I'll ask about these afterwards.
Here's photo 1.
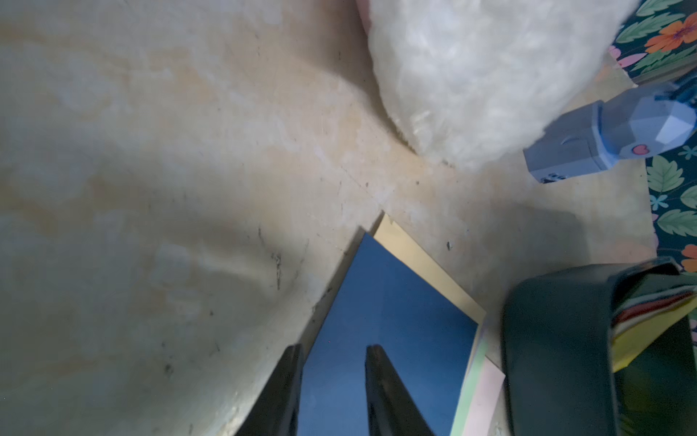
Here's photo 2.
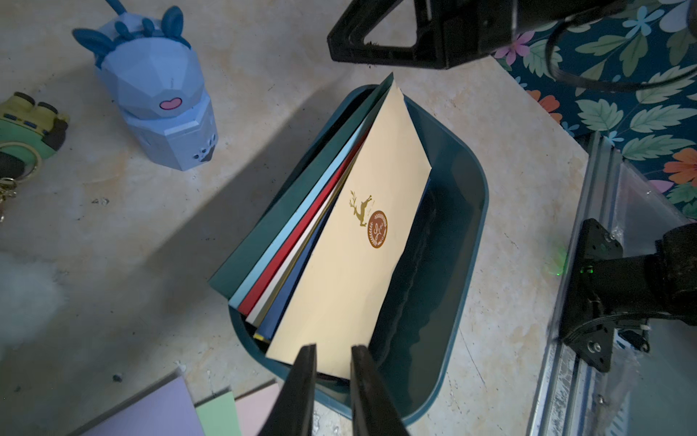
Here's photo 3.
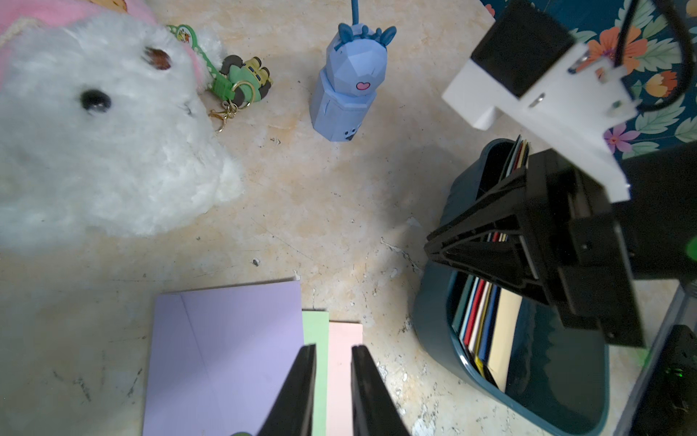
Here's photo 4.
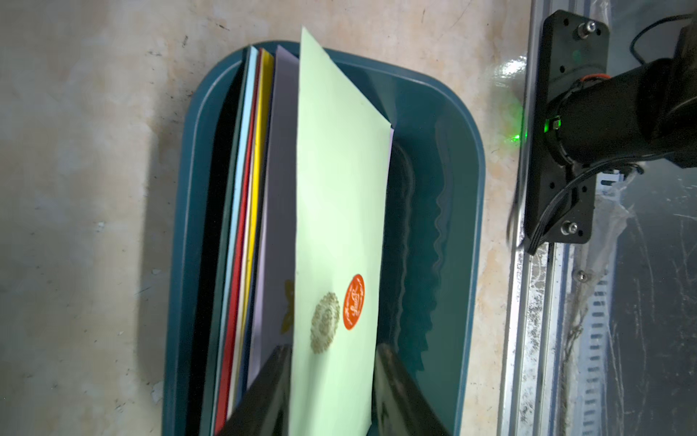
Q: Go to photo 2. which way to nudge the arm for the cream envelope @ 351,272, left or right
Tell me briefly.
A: Right, judging by the image.
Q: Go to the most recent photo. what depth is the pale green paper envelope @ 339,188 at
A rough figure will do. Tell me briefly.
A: 10 cm, roughly.
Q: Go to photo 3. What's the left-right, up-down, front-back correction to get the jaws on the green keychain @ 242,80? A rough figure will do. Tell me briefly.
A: Head 10 cm to the left, 9 cm up and 22 cm forward.
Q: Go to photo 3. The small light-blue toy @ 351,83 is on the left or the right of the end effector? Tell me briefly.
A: From what I can see, right.
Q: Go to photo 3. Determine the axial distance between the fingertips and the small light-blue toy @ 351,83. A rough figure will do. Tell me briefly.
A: 19 cm in the pointing direction.
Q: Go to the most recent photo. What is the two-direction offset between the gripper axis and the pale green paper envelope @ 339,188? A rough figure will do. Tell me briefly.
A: I'd say 0 cm to the right and 5 cm up.
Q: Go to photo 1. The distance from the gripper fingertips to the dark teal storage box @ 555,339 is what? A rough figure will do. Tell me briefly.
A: 17 cm, roughly.
